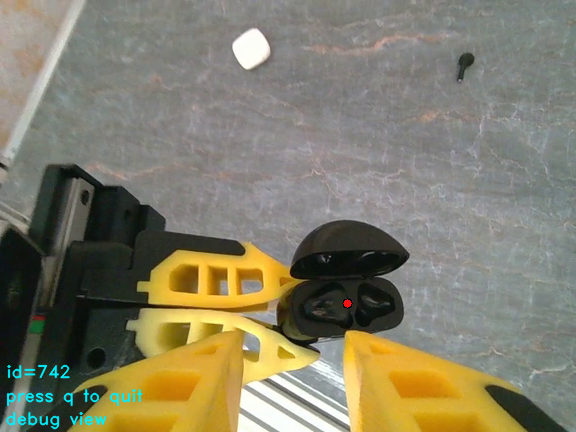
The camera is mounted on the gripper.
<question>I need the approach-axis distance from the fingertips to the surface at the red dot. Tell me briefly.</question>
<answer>0.032 m ahead.</answer>
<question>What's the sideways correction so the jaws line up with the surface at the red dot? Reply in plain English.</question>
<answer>0.020 m right to line up with the surface at the red dot.</answer>
